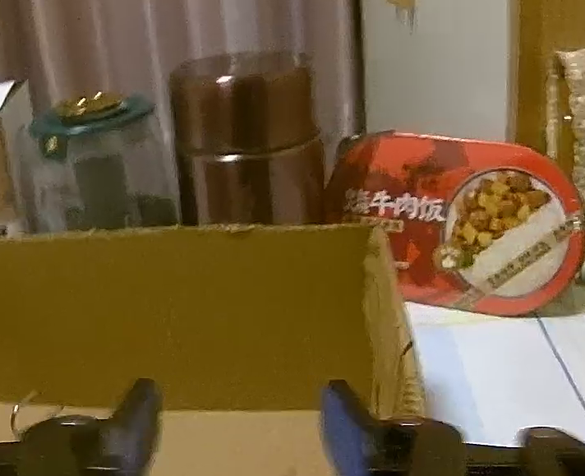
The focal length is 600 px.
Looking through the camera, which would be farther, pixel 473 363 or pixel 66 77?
pixel 66 77

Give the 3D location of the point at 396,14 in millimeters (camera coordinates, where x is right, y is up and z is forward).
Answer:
(173, 362, 946)

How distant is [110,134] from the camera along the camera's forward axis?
0.441m

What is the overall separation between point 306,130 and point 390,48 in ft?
2.215

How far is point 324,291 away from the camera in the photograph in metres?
0.338

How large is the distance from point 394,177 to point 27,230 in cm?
29.5

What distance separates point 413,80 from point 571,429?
66.5 centimetres

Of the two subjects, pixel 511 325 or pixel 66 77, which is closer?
pixel 511 325

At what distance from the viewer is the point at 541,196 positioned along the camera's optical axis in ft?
1.408

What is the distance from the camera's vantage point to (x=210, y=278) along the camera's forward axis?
1.105 feet

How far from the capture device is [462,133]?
70.5 centimetres

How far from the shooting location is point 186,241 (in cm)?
32.8

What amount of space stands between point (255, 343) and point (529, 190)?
233mm

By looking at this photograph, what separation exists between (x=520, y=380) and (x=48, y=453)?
0.375 m

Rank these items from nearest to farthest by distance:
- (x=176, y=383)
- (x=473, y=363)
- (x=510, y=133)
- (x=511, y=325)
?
(x=176, y=383) → (x=473, y=363) → (x=511, y=325) → (x=510, y=133)

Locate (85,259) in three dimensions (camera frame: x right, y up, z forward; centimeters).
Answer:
(-11.7, -1.2, 33.3)

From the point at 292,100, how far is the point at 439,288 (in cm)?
18.6

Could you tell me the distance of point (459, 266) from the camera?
46.5 cm

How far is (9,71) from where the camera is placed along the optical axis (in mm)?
1231

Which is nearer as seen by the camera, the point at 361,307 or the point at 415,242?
the point at 361,307

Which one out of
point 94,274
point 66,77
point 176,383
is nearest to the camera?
point 94,274

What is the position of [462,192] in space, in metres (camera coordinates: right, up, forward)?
(0.129, 0.034, 0.453)

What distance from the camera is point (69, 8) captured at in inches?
49.23
